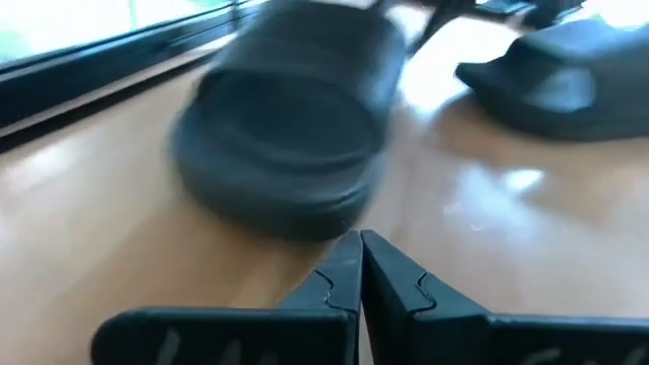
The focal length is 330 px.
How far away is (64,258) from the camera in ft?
0.37

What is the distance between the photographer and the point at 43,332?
9.3 centimetres

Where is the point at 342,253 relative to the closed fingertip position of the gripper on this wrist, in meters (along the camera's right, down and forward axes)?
(-0.006, -0.002, -0.027)

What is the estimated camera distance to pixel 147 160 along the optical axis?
15.8 centimetres

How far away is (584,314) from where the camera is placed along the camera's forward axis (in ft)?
0.39

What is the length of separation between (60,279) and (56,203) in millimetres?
40

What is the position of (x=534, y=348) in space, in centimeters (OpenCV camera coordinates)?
(2.2, 1.7, 3.5)

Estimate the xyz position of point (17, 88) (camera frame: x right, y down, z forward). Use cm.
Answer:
(-16.0, -5.0, 16.8)

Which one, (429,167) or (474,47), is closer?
(429,167)

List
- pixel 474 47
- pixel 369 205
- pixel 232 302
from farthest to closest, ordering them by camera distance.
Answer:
pixel 474 47, pixel 369 205, pixel 232 302

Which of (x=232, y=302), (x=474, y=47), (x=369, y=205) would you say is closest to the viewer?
(x=232, y=302)

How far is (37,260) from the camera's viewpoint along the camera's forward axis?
4.34 inches

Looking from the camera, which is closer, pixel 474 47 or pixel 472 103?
pixel 472 103

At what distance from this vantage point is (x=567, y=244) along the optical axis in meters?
0.15

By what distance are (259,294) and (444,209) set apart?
0.10 metres

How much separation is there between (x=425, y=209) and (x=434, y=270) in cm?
3.6

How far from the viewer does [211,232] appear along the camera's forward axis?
0.13m

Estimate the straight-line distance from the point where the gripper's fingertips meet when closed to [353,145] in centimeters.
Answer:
4.5

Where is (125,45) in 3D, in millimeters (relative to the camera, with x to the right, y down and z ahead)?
(-138, -96, 221)

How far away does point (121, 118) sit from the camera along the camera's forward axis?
0.605 ft

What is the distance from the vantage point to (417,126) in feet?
0.73

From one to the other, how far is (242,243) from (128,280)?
0.04m

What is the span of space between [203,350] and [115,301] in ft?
0.29

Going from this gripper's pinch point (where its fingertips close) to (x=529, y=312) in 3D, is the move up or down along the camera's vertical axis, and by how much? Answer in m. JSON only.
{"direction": "down", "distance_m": 0.027}

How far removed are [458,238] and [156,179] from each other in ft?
0.45

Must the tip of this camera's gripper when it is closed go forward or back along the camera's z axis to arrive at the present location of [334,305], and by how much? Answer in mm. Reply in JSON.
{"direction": "back", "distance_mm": 51}
